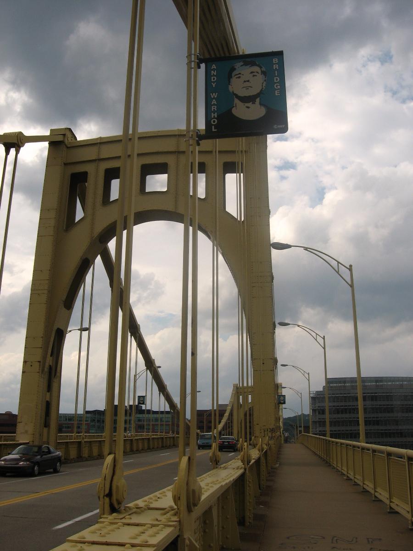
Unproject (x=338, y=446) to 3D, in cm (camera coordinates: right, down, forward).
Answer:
(475, 615, 1933)

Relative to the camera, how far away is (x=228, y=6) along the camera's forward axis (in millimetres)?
9438

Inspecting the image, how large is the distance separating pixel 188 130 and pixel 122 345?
7.92 feet

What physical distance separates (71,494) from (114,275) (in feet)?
35.8

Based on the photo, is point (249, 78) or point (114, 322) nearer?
point (114, 322)

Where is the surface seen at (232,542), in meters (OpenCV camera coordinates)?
(0.32, 3.27, 6.62)

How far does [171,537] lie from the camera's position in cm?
343

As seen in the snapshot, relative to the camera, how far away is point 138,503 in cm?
427

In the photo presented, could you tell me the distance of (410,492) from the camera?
8594mm

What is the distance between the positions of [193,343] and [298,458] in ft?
83.8

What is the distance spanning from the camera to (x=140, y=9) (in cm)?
516

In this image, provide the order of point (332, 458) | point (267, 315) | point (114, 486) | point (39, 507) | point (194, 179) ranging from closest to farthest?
point (114, 486) → point (194, 179) → point (39, 507) → point (332, 458) → point (267, 315)

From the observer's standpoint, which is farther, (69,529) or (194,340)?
(69,529)

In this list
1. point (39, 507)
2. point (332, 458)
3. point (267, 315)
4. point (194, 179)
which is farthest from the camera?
point (267, 315)

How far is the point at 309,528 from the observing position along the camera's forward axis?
8352mm

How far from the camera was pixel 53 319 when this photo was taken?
30469 mm

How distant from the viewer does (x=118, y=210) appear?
4.61 m

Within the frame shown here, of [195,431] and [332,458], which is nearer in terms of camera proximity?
[195,431]

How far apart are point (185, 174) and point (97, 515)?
7.73m

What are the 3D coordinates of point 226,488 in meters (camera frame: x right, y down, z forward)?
(0.25, 2.57, 6.50)

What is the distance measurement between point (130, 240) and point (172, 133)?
1179 inches

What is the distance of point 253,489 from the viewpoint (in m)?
10.9

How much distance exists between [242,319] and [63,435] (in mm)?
26198
